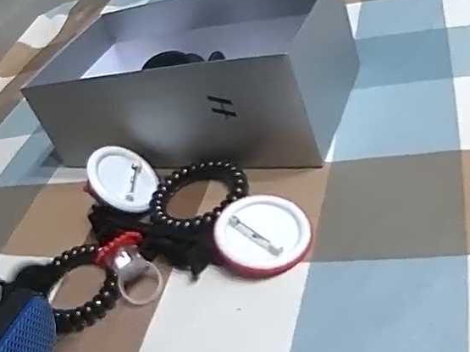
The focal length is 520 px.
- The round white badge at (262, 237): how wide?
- The real width of the round white badge at (262, 237) is roughly 4.1 cm.
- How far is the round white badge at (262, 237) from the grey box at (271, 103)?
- The distance from the round white badge at (262, 237) to the grey box at (271, 103) is 6.2 cm.
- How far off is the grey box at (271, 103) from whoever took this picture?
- The grey box at (271, 103) lies at roughly 23.9 cm from the camera.
